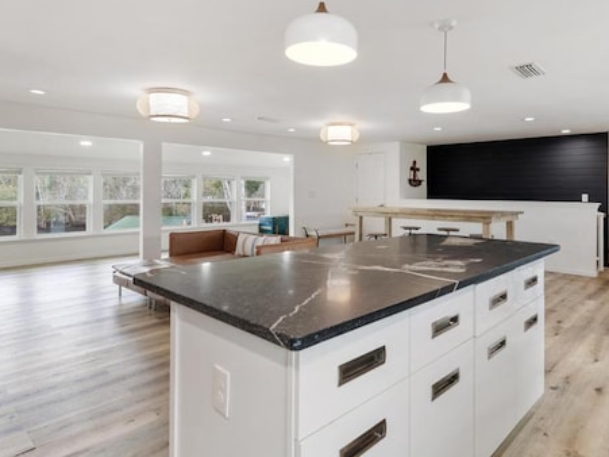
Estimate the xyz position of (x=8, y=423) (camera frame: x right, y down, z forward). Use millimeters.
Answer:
(-1619, 1070, 2433)

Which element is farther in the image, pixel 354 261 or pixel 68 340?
pixel 68 340

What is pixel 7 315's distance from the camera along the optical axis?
4518 millimetres

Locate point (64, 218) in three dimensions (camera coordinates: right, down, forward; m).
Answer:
(-4.70, -0.23, 8.36)

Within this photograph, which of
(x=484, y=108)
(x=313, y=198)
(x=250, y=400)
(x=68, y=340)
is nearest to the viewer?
(x=250, y=400)

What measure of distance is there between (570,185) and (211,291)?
24.4 ft

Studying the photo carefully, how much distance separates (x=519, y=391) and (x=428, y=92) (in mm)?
1710

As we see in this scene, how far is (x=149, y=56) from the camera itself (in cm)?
308

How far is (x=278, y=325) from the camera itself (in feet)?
3.36

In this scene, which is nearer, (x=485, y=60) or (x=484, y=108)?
(x=485, y=60)

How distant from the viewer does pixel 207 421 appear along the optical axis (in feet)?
4.33

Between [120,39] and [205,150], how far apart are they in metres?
6.08

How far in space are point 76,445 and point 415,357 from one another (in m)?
1.87

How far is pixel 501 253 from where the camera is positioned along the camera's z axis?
6.80 ft

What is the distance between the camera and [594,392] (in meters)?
2.42

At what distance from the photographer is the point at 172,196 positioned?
375 inches

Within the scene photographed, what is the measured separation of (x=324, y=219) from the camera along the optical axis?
8.32 m

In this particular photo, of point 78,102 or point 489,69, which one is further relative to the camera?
point 78,102

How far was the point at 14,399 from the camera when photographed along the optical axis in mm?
2700

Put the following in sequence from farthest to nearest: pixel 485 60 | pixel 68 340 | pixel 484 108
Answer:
1. pixel 484 108
2. pixel 68 340
3. pixel 485 60

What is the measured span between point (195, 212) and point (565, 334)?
8.13m

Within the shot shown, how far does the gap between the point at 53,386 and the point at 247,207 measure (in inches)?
315

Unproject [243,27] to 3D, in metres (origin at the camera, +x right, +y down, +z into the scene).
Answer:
(-0.38, -1.27, 2.50)
